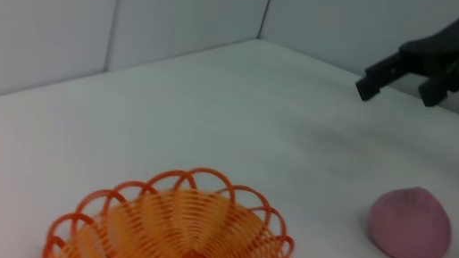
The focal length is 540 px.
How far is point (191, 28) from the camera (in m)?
0.74
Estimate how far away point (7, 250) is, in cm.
33.4
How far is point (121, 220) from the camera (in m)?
0.36
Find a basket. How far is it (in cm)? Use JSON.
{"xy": [179, 245], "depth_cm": 37.4}
